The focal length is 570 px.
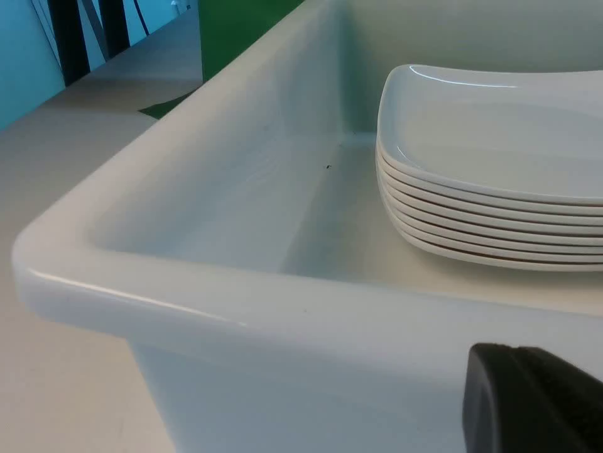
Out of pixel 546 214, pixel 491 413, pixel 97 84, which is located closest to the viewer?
pixel 491 413

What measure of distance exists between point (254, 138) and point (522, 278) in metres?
0.204

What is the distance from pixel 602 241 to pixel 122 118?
0.547m

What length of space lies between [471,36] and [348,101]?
13.5cm

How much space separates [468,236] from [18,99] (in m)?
0.814

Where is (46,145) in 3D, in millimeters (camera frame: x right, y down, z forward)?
(-280, -89, 626)

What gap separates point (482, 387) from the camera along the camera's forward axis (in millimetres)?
103

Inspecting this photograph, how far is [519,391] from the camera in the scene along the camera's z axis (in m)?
0.095

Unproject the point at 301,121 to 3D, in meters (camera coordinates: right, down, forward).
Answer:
(0.000, -0.082, 0.445)

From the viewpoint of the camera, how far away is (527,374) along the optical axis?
100 millimetres

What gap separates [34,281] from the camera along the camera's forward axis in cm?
17.6

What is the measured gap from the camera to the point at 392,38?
57.2 centimetres

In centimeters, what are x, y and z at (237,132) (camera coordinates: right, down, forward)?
(-3.5, -5.2, 31.5)

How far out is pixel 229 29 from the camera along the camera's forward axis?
62.1 cm

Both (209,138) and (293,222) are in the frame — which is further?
(293,222)

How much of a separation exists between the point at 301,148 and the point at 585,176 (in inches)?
8.08

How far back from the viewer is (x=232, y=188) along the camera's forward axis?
1.014ft

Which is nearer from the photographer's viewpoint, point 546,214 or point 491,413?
point 491,413

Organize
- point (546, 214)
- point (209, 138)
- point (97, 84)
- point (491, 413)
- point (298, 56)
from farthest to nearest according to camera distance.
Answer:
point (97, 84), point (298, 56), point (546, 214), point (209, 138), point (491, 413)

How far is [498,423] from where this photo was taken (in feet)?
0.288

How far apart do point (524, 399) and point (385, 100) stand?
389 millimetres

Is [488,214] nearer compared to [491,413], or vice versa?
[491,413]

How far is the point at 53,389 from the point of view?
322 mm
